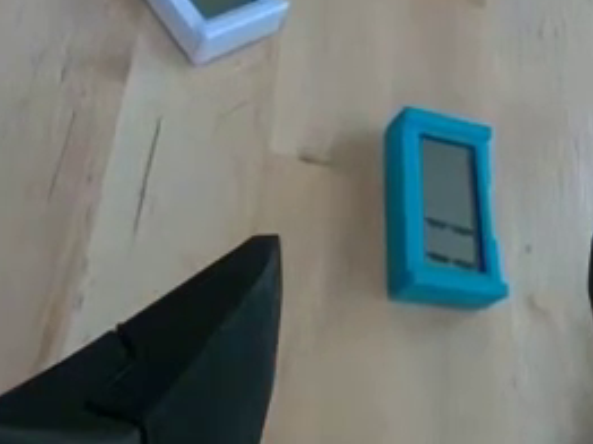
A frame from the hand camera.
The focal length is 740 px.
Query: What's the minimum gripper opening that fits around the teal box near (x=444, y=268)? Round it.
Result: 4 cm, roughly.
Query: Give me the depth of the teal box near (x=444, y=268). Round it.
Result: Depth: 23 cm.
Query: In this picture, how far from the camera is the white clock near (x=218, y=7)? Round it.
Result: About 24 cm from the camera.
